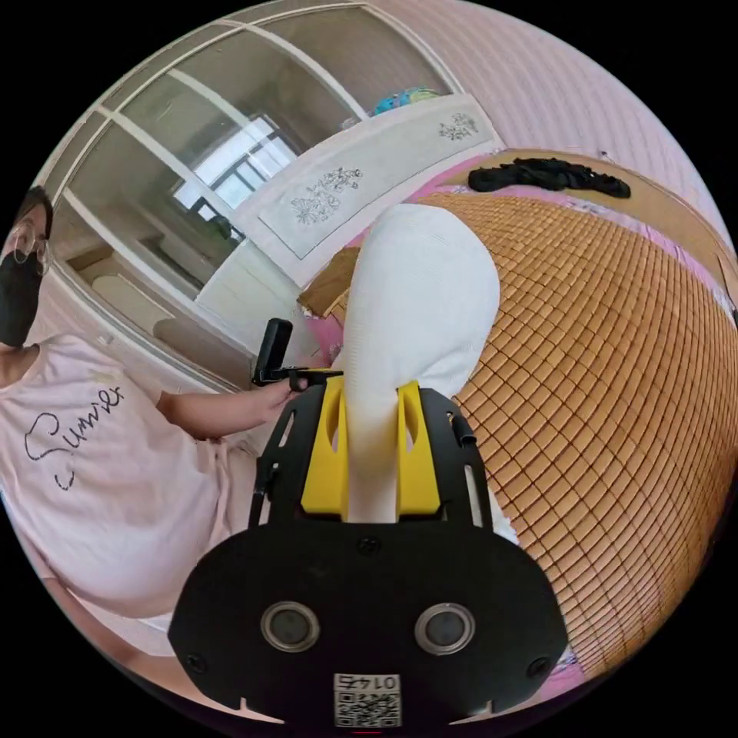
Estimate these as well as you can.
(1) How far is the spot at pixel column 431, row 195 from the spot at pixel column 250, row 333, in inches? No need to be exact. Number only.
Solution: 55
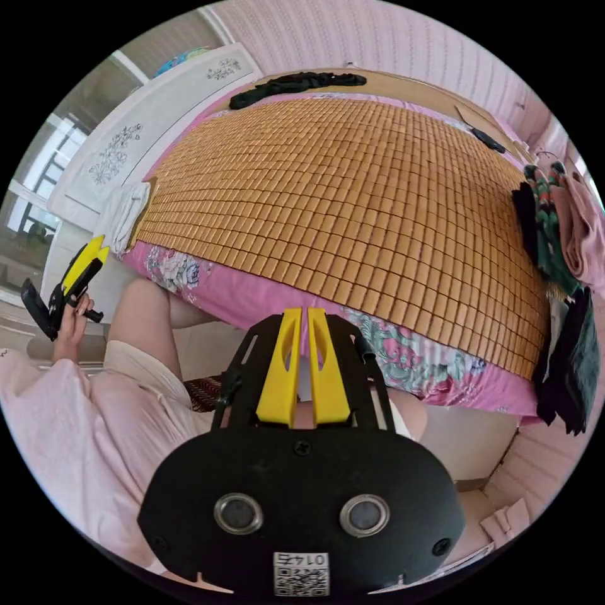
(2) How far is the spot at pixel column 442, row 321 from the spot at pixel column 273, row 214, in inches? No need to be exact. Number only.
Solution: 15
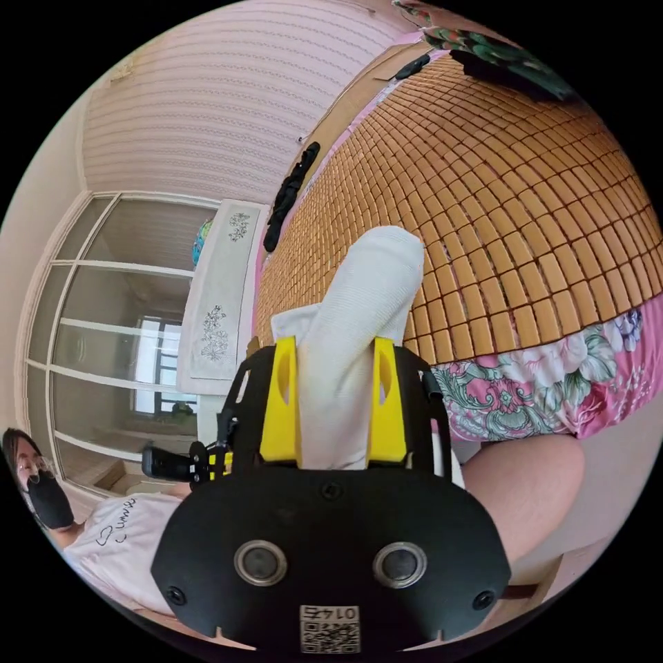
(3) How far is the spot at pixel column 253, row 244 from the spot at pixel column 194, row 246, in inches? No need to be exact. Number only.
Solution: 26
